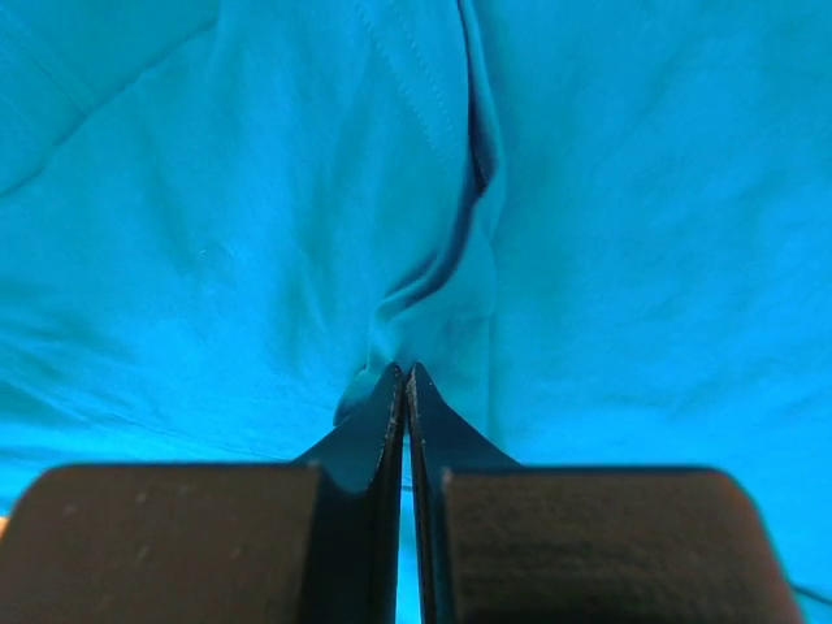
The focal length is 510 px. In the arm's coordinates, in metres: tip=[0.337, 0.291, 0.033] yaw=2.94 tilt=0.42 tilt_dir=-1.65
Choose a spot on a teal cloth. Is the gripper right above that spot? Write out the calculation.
Teal cloth: at (562, 204)
Spot straight below the gripper: (408, 361)
Error right in the picture ≈ 0.041 m
Error up in the picture ≈ 0.049 m
Picture right, in the arm's axes = (cos(yaw), sin(yaw)) = (cos(2.94), sin(2.94)) = (-0.980, 0.200)
Picture up, in the arm's axes = (-sin(yaw), cos(yaw)) = (-0.200, -0.980)
Move = error right × picture right + error up × picture up = 0.041 × (-0.980, 0.200) + 0.049 × (-0.200, -0.980) = (-0.050, -0.040) m
Target = tip + move = (0.337, 0.291) + (-0.050, -0.040) = (0.287, 0.251) m
Length of the move = √((-0.050)² + (-0.040)²) = 0.064 m
Lined up (within 0.02 m)? 0.064 ≥ 0.02, so no
